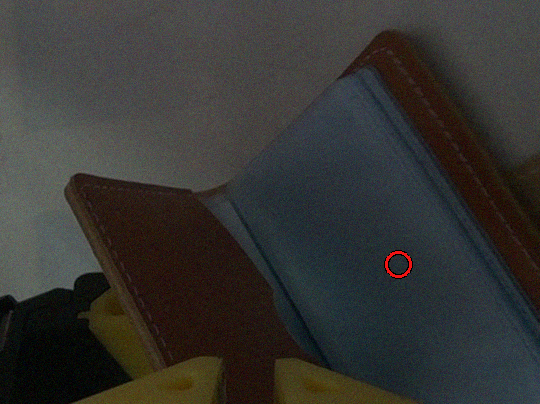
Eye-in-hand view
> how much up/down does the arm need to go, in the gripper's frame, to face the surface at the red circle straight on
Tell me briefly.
0.2 cm up.
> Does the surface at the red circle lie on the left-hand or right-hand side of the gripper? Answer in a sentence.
The answer is right.
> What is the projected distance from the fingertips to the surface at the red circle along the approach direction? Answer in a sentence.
I'd say 3.6 cm.
